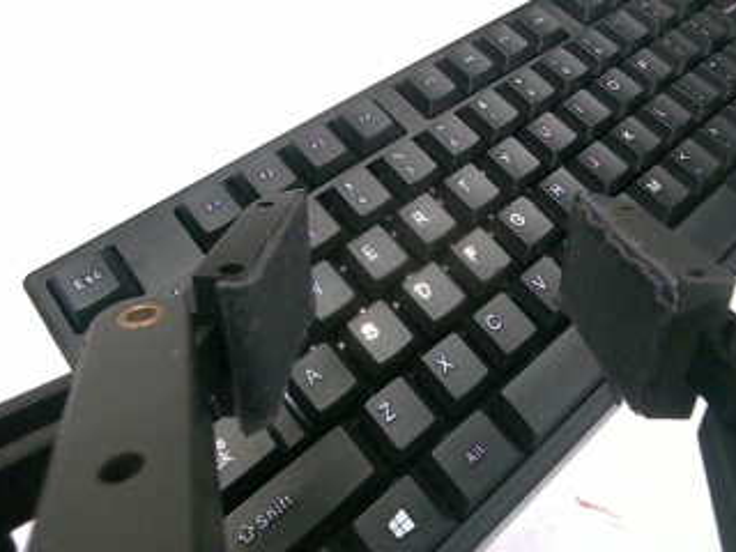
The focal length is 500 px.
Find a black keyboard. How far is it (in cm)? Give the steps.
Pixel: (691, 106)
Endpoints: (412, 65), (604, 413)
Apparent size = √((604 - 412)² + (413 - 65)²) = 397 px
Physical size ≈ 12.9 cm
Depth = focal length × physical size / apparent size = 500 × 12.9 / 397 = 16.2 cm
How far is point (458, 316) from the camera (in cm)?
13.9
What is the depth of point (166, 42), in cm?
20.2
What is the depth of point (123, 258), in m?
0.14
